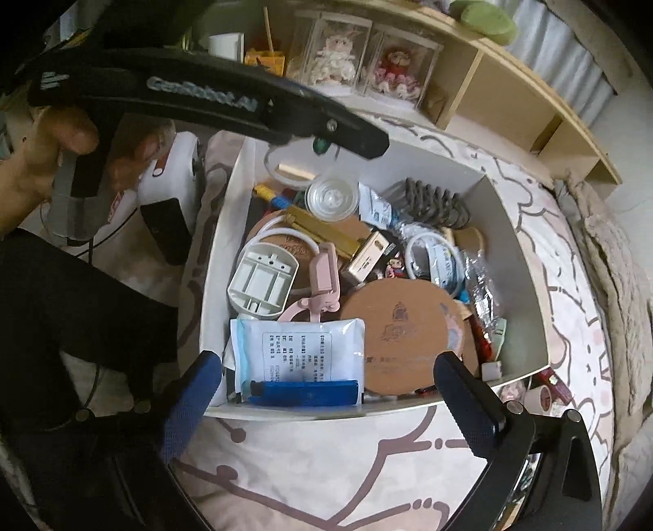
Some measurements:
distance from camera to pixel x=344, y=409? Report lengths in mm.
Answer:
148mm.
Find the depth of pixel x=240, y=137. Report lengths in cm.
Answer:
37.3cm.
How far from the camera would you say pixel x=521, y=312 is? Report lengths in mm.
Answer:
223mm.
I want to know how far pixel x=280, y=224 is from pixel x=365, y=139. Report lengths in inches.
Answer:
6.0in.
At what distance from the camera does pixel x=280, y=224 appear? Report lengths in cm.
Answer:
24.1cm.
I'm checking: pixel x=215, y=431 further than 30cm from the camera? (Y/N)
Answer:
N.
